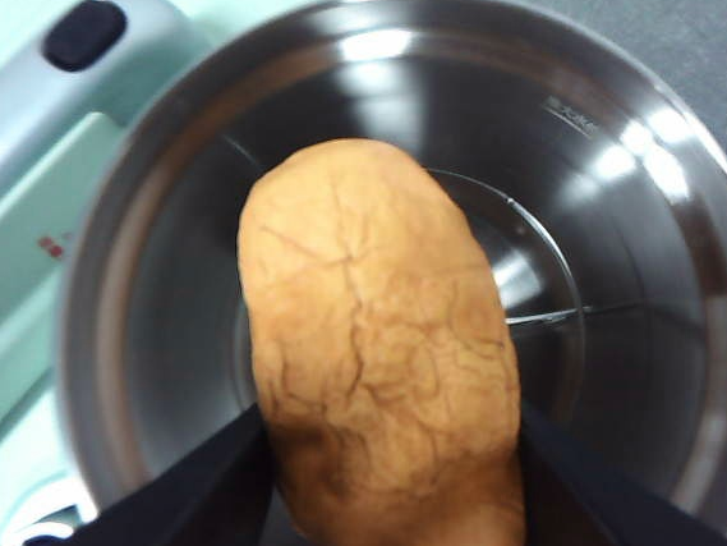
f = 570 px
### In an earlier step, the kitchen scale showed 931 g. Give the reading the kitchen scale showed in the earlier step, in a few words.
931 g

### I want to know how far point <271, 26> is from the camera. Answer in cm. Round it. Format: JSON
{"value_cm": 14}

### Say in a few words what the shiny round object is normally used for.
holding or heating food and liquids

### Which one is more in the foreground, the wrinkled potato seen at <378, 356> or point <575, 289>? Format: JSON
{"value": "wrinkled potato seen at <378, 356>"}

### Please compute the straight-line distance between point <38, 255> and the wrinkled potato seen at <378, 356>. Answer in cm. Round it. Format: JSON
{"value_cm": 13}

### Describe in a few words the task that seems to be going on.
putting a potato-like item into a metal pot

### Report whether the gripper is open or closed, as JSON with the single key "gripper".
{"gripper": "closed"}

